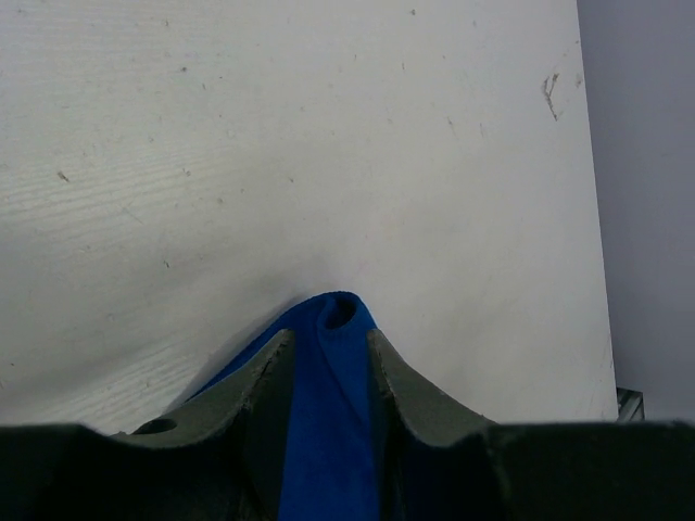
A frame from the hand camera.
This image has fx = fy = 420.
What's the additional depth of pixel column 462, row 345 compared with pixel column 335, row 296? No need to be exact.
4 inches.
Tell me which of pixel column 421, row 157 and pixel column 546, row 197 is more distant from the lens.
Pixel column 546, row 197.
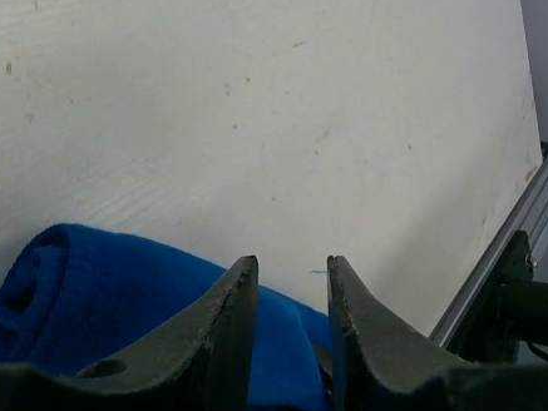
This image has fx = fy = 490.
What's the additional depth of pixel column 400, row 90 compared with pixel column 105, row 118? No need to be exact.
6 inches.
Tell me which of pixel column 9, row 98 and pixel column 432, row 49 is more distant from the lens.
Pixel column 432, row 49.
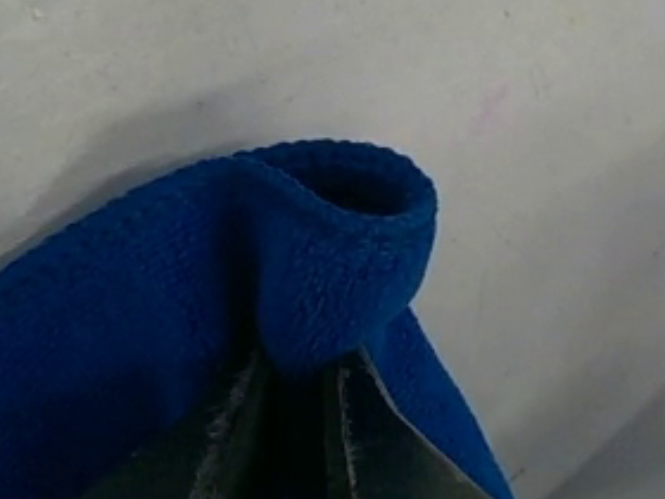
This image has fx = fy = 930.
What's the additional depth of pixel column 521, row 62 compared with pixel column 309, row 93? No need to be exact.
1 inch.
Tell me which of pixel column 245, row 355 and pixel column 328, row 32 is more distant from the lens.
Pixel column 328, row 32.
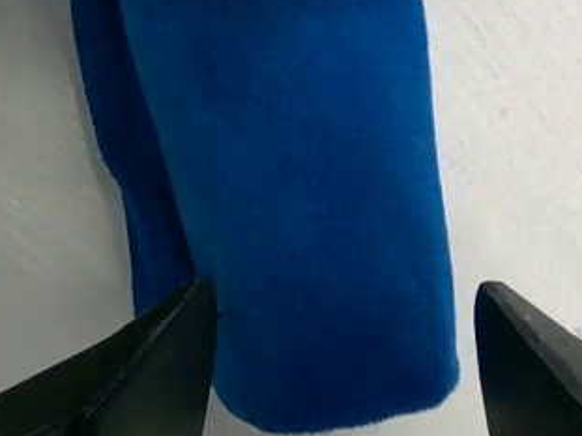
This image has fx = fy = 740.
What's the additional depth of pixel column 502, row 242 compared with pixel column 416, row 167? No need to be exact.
4 inches.
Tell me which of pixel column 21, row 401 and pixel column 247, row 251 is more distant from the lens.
Pixel column 247, row 251.
